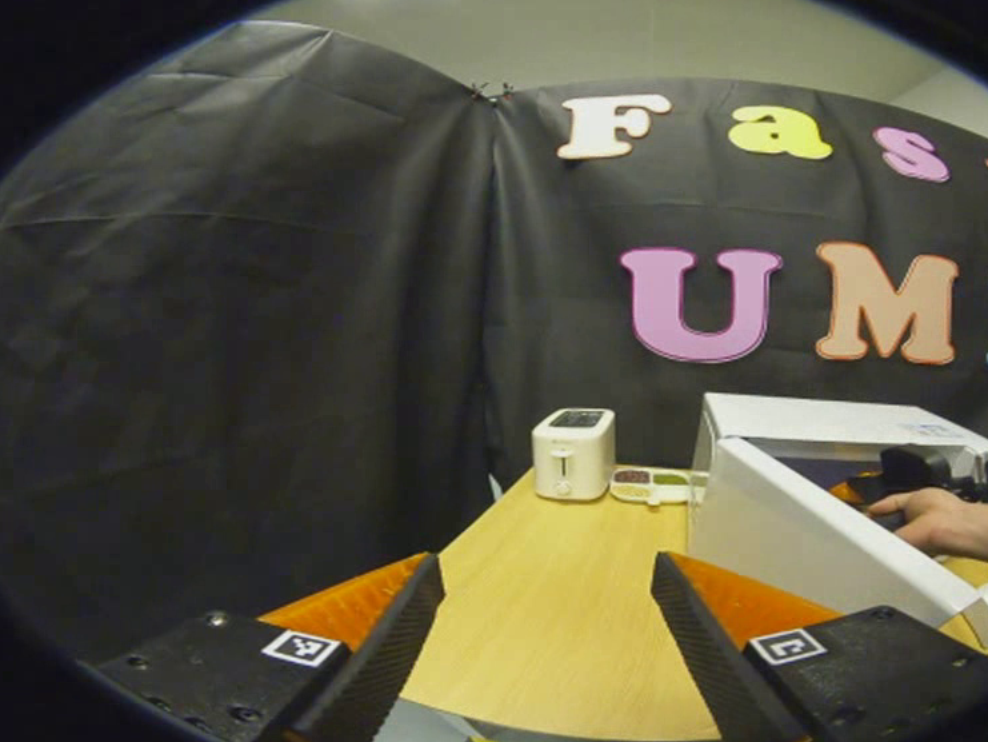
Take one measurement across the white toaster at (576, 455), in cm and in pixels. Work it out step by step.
Physical size: about 14.6 cm
Edge pixels: (532, 455), (615, 455)
Apparent size = 615 - 532 = 83 px
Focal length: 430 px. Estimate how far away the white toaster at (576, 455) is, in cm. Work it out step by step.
Depth = focal length * physical size / apparent size = 430 * 14.6 / 83 = 75.6 cm
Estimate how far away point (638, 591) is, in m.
0.50
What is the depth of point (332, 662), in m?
0.06
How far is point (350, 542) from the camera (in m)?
0.68
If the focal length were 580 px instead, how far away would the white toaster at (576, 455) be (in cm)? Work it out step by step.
Depth = focal length * physical size / apparent size = 580 * 14.6 / 83 = 102.0 cm
